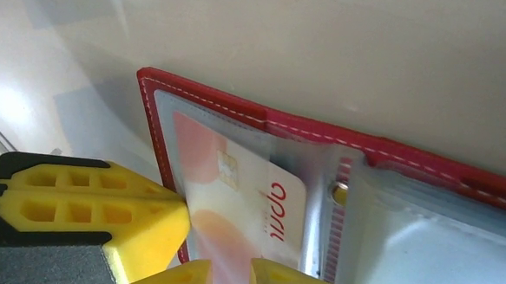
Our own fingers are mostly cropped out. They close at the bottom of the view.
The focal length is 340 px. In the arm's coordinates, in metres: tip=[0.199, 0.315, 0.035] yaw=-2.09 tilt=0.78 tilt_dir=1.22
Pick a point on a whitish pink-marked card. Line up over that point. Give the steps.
Whitish pink-marked card: at (250, 211)
Spot straight below the gripper: (267, 245)
Gap right in the image ≈ -0.007 m
Gap up in the image ≈ 0.009 m
Image right, in the arm's axes = (cos(yaw), sin(yaw)) = (cos(-2.09), sin(-2.09)) = (-0.496, -0.868)
Image up, in the arm's axes = (-sin(yaw), cos(yaw)) = (0.868, -0.496)
Move = gap right · image right + gap up · image up = -0.007 · (-0.496, -0.868) + 0.009 · (0.868, -0.496) = (0.011, 0.002) m
New position = tip + move = (0.199, 0.315) + (0.011, 0.002) = (0.210, 0.317) m
Length of the move = √(0.011² + 0.002²) = 0.011 m
Lined up before the move (within 0.02 m)? 0.011 < 0.02, so yes
